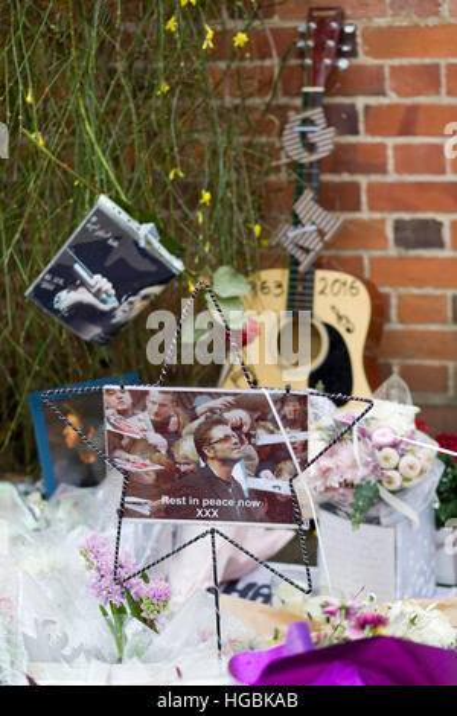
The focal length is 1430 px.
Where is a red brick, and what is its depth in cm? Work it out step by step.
Position in the image: (338, 81)
Endpoints: (281, 81), (384, 81)
Apparent size = 384 - 281 = 103 px
Actual size ≈ 21.5 cm
Depth = focal length · actual size / apparent size = 1430 · 21.5 / 103 = 298.5 cm
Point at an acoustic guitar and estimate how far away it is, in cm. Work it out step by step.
Position in the image: (314, 288)
Endpoints: (308, 386), (320, 8)
Apparent size = √((320 - 308)² + (386 - 8)²) = 378 px
Actual size ≈ 76.4 cm
Depth = focal length · actual size / apparent size = 1430 · 76.4 / 378 = 289.0 cm
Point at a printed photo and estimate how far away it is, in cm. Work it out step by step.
Position in the image: (207, 453)
Endpoints: (107, 441), (306, 462)
Apparent size = √((306 - 107)² + (462 - 441)²) = 200 px
Actual size ≈ 27.6 cm
Depth = focal length · actual size / apparent size = 1430 · 27.6 / 200 = 197.3 cm
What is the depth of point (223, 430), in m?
1.96
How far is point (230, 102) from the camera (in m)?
2.99
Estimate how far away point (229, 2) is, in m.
2.94
